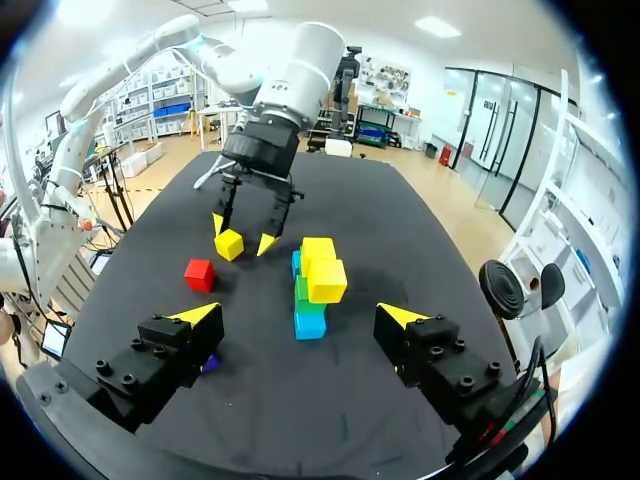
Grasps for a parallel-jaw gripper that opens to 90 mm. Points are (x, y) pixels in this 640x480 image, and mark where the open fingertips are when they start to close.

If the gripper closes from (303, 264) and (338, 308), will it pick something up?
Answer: No

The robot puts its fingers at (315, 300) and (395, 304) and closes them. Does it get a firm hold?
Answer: No

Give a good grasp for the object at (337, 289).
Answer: [[277, 277], [358, 285]]

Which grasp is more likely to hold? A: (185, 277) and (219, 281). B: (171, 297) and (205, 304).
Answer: A

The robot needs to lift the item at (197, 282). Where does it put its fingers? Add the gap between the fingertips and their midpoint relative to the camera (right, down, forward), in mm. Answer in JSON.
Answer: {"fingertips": [[177, 277], [227, 286]], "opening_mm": 77, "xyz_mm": [-139, 66, 250]}

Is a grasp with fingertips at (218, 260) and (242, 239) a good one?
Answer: Yes

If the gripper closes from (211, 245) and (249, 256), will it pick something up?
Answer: Yes

